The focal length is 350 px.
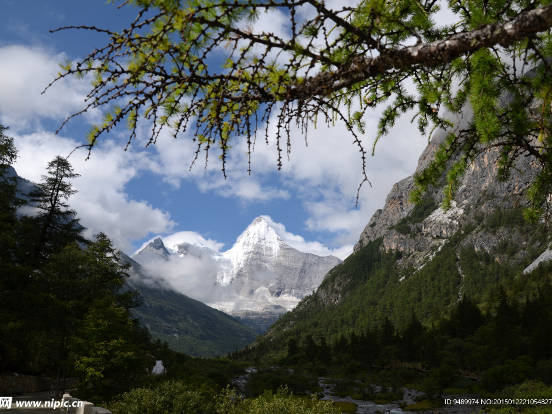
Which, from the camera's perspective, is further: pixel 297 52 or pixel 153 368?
pixel 153 368

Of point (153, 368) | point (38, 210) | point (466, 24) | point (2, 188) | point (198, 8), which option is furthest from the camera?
point (153, 368)

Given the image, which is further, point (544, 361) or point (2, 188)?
point (544, 361)

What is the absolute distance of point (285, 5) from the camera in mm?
2757

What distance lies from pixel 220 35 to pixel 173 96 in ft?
3.13

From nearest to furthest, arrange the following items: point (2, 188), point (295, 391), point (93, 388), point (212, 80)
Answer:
point (212, 80) → point (93, 388) → point (2, 188) → point (295, 391)

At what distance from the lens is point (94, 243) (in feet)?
83.3

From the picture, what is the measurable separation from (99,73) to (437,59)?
9.91 feet

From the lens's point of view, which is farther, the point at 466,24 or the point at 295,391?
the point at 295,391

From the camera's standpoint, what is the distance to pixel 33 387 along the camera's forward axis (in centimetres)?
2148

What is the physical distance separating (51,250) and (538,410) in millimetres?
32030

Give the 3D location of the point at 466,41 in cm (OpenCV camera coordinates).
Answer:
(154, -134, 288)

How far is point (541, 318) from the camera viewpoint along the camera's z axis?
161ft

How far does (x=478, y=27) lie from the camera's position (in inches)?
114

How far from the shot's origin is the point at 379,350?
223 ft

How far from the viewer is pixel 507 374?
36.9 m

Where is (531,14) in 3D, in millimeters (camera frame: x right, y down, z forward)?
(1792, -1354, 2510)

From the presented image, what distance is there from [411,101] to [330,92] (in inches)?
82.0

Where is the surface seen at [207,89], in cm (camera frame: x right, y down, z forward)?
(-71, -122, 360)

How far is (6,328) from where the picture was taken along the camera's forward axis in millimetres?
16225

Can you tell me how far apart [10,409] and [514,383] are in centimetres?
4169

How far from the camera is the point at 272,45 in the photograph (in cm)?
299

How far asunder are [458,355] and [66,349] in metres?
54.1
